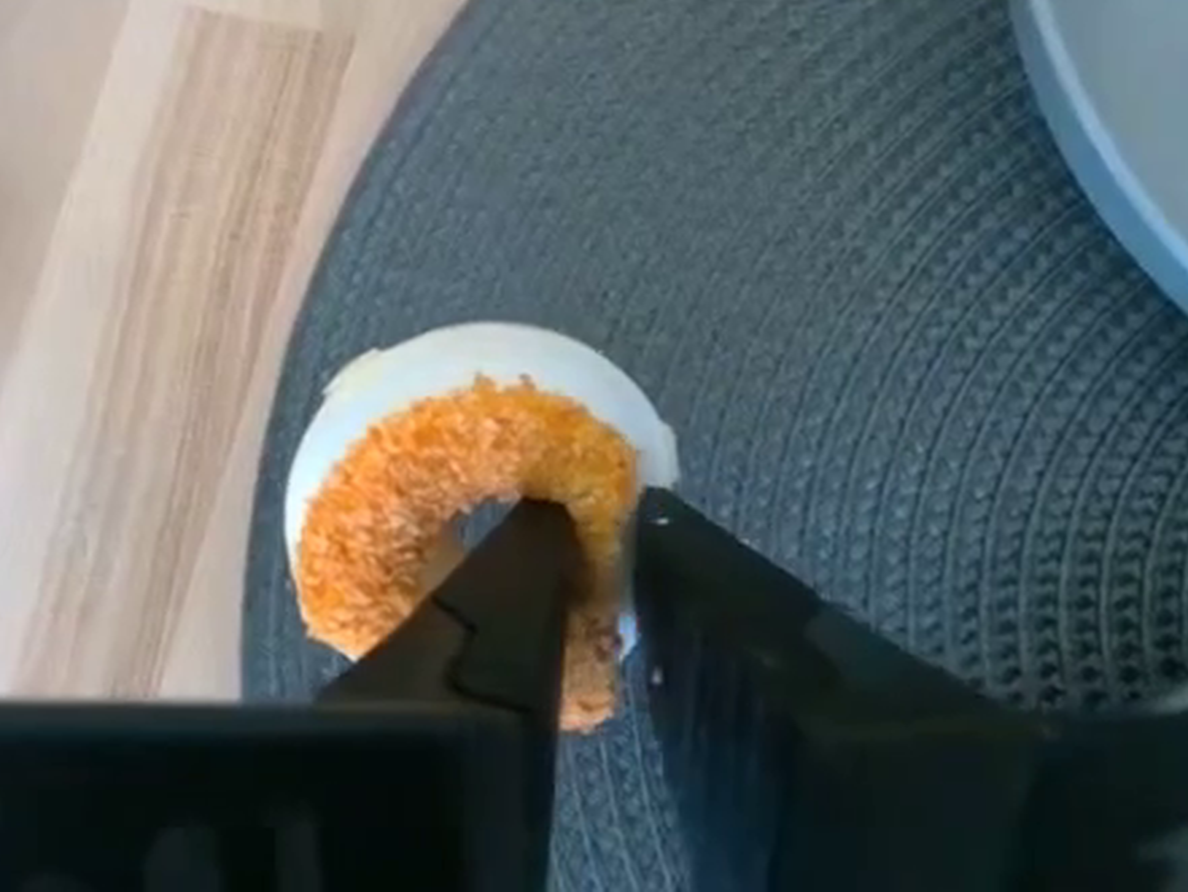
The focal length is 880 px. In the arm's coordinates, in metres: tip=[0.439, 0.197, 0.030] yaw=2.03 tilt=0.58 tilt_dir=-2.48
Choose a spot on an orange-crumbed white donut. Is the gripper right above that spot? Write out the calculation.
Orange-crumbed white donut: pixel (456, 505)
Spot straight below the gripper: (594, 555)
Offset right in the image ≈ -0.015 m
Offset up in the image ≈ 0.005 m
Image right, in the arm's axes = (cos(yaw), sin(yaw)) = (cos(2.03), sin(2.03)) = (-0.443, 0.896)
Image up, in the arm's axes = (-sin(yaw), cos(yaw)) = (-0.896, -0.443)
Move = offset right × image right + offset up × image up = -0.015 × (-0.443, 0.896) + 0.005 × (-0.896, -0.443) = (0.002, -0.016) m
Goal = tip + move = (0.439, 0.197) + (0.002, -0.016) = (0.441, 0.181) m
Distance to move = √(0.002² + (-0.016)²) = 0.016 m
Lined up (within 0.02 m)? 0.016 < 0.02, so yes
